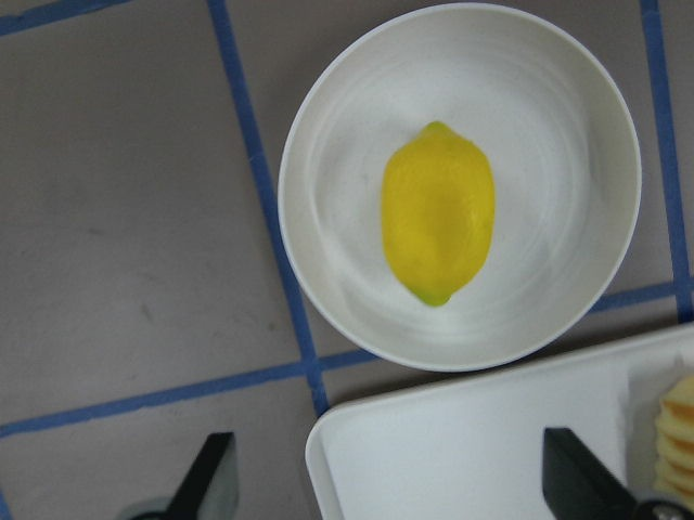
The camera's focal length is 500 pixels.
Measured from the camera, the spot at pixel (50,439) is 338 millimeters away.
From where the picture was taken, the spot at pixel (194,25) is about 281 millimeters away.
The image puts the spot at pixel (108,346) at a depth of 323 millimeters.
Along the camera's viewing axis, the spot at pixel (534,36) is 263 millimeters out.
